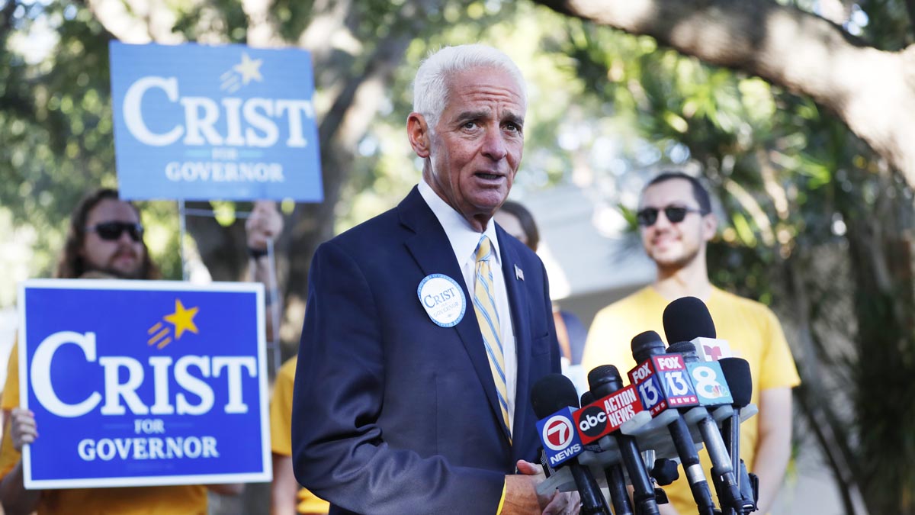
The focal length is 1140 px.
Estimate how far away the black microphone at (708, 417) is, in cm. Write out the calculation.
Opposite edges: (708, 337), (714, 514)
Actual span parallel to the image plane ≈ 33.9 cm
Apparent span = √((714 - 708)² + (514 - 337)²) = 177 px
Distance = focal length · actual span / apparent span = 1140 · 33.9 / 177 = 218.3 cm
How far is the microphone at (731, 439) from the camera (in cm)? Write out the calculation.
Opposite edges: (734, 357), (742, 514)
Actual span parallel to the image plane ≈ 33.2 cm
Apparent span = √((742 - 734)² + (514 - 357)²) = 157 px
Distance = focal length · actual span / apparent span = 1140 · 33.2 / 157 = 241.1 cm
